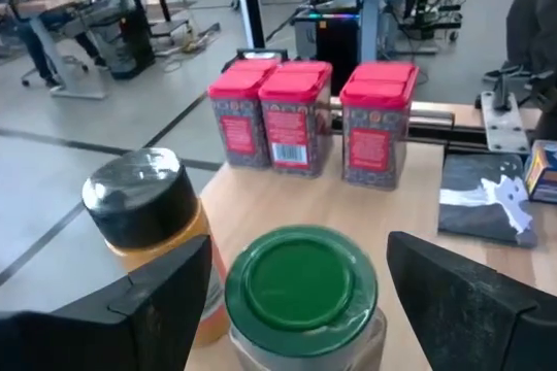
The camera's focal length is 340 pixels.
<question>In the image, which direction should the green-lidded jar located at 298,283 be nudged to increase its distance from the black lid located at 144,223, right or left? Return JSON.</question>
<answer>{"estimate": "right"}</answer>
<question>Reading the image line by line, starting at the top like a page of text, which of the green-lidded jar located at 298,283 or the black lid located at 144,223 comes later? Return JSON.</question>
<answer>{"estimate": "the green-lidded jar"}</answer>
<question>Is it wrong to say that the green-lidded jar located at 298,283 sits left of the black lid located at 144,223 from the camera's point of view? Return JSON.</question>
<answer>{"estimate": "yes"}</answer>
